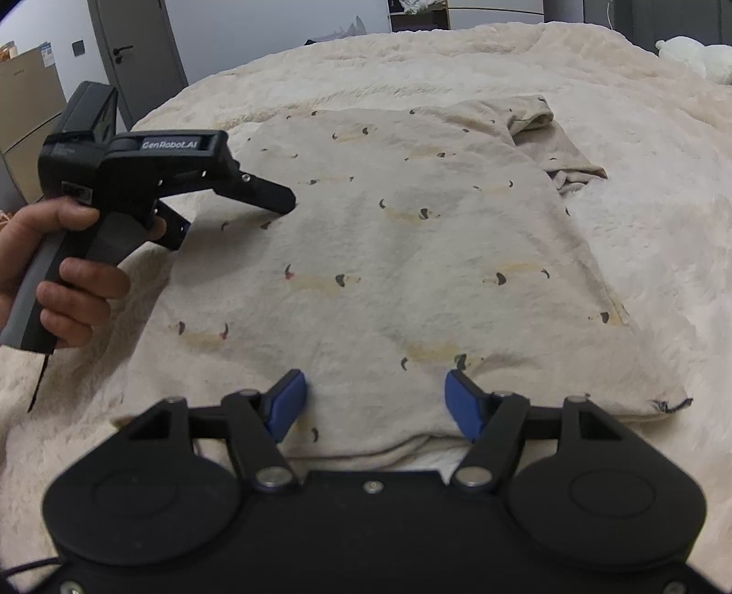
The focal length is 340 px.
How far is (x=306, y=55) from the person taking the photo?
0.97m

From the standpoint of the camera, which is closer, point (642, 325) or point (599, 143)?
point (642, 325)

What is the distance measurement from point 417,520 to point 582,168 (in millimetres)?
322

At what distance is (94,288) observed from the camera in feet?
0.51

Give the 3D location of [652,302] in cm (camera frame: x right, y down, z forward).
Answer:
(17.0, -0.4, 15.7)

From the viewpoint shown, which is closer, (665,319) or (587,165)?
(665,319)

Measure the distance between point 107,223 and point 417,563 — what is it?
0.23 metres

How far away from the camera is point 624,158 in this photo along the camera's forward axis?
0.869 feet

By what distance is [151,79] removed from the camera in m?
1.58

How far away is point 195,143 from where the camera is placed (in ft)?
0.51

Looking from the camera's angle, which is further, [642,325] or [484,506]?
[642,325]

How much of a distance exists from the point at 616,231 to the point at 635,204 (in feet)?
0.18

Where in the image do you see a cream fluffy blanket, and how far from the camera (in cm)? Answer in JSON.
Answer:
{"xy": [641, 192], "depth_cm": 22.5}

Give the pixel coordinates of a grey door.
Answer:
[137, 55]

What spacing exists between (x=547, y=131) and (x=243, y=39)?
243.2cm

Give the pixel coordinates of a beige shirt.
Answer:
[411,238]

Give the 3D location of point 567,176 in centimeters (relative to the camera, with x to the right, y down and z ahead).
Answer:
(17.0, -11.7, 24.9)

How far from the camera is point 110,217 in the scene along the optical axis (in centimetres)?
16.2

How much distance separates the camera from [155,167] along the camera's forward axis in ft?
0.50

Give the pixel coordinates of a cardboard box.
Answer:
[27,105]

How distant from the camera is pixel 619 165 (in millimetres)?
256
